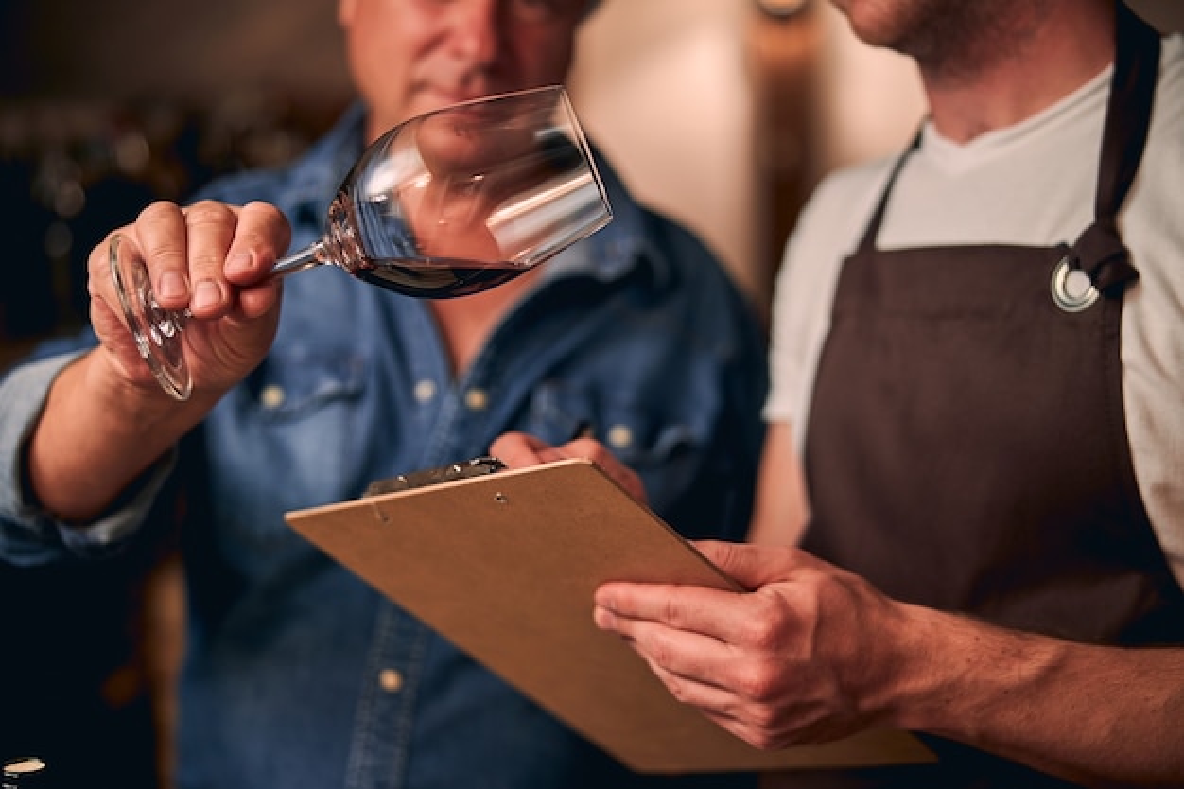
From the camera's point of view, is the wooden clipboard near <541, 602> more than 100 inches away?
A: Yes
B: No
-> B: No
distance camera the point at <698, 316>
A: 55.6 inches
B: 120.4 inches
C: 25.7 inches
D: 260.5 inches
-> A: 55.6 inches
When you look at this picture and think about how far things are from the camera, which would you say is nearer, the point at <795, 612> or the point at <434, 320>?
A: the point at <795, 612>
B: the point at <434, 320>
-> A: the point at <795, 612>
